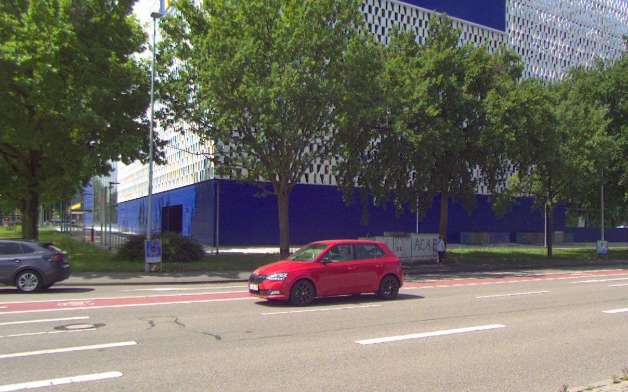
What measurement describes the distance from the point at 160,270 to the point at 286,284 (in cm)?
1001

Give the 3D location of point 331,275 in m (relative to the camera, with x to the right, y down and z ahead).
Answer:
(0.42, 1.80, 11.85)

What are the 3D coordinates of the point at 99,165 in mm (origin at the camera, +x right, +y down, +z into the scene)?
(-9088, -1217, 21861)

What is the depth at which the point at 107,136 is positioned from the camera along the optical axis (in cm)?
2240

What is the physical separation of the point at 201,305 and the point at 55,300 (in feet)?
11.3

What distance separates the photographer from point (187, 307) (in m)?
10.3

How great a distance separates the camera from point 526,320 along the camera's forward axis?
8.39 m

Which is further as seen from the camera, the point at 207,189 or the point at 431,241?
the point at 207,189

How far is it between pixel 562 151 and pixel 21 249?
30.3m

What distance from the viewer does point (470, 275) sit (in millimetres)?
18460

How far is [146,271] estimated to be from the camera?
19162mm

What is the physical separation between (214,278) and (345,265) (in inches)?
316

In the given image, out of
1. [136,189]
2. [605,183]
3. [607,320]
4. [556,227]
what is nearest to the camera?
[607,320]

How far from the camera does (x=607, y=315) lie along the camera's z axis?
888 cm

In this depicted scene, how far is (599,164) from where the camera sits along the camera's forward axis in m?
36.3

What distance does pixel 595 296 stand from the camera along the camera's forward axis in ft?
38.4

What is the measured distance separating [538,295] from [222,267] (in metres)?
12.7

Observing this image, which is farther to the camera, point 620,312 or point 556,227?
point 556,227

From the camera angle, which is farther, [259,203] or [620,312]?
[259,203]

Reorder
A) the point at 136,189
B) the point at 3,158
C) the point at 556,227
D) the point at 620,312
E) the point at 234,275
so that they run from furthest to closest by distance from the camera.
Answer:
1. the point at 136,189
2. the point at 556,227
3. the point at 3,158
4. the point at 234,275
5. the point at 620,312

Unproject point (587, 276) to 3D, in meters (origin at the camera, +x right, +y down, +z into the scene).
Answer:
(9.39, 2.69, 17.41)

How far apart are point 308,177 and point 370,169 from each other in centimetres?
1678

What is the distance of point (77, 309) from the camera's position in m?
10.1
